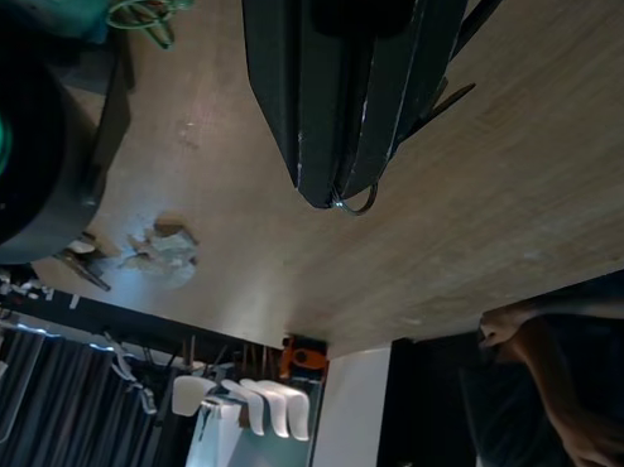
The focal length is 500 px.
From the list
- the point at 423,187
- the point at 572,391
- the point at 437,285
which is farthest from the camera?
the point at 572,391

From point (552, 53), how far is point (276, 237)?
351mm

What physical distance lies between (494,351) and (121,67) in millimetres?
872

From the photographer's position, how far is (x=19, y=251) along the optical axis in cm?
25.3

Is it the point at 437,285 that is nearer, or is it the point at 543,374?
the point at 437,285

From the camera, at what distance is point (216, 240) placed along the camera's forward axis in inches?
24.03

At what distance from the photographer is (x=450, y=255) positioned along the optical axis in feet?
1.81

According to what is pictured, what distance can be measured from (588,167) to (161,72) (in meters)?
0.31

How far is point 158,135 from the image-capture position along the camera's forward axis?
1.378 ft

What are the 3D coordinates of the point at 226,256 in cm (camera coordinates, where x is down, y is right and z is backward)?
(3.0, -11.2, -65.9)

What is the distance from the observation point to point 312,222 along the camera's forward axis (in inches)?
20.86

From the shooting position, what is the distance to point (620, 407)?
0.89m

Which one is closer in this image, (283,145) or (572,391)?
(283,145)

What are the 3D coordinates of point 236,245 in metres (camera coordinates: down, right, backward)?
(0.014, -0.093, -0.618)

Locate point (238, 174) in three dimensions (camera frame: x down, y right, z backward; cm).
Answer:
(-5.3, -6.7, -46.0)

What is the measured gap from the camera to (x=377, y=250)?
1.857 ft

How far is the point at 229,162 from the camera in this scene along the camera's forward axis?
0.44 m

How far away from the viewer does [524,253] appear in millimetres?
516

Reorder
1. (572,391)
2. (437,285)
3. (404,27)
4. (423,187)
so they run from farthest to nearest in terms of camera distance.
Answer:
(572,391) > (437,285) > (423,187) > (404,27)

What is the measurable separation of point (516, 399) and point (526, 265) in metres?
0.48

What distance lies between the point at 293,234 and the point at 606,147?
0.31m

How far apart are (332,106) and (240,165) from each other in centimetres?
37.6

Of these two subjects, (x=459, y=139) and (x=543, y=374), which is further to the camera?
(x=543, y=374)
